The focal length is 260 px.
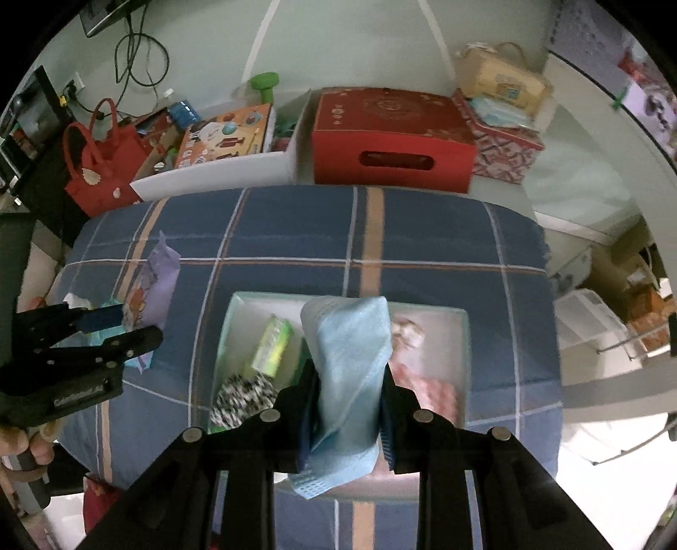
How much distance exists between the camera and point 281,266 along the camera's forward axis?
1.156 feet

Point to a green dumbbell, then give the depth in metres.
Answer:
[265, 85], 0.447 metres

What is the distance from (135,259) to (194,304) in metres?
0.197

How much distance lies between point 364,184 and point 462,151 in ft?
0.702

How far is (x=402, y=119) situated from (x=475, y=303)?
0.386m

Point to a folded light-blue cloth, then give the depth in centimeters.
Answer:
[351, 364], 10.2 centimeters

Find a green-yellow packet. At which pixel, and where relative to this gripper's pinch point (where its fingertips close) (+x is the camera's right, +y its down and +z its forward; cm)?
(273,347), offset (-7.4, 1.5, 13.4)

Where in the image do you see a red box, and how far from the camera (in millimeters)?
(394, 140), 415 millimeters

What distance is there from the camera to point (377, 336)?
0.106m

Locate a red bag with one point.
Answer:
(97, 169)

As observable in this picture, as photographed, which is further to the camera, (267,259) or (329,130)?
(329,130)

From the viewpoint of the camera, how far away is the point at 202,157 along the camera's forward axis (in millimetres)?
447

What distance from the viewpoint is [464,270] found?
13.37 inches

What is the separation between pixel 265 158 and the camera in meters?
0.404

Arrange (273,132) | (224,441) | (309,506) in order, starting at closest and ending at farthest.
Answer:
(224,441), (309,506), (273,132)

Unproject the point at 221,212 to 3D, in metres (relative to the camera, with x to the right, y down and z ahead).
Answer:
(-0.209, -0.149, 0.398)

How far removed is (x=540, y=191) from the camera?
0.730 meters

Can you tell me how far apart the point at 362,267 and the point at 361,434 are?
0.888 feet

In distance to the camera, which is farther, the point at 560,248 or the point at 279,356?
the point at 560,248

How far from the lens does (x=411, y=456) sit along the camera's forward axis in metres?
0.065

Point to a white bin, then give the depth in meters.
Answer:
[220, 169], 0.415 meters

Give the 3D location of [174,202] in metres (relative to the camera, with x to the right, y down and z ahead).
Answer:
(-0.342, -0.194, 0.421)

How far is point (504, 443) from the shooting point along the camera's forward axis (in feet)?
0.197
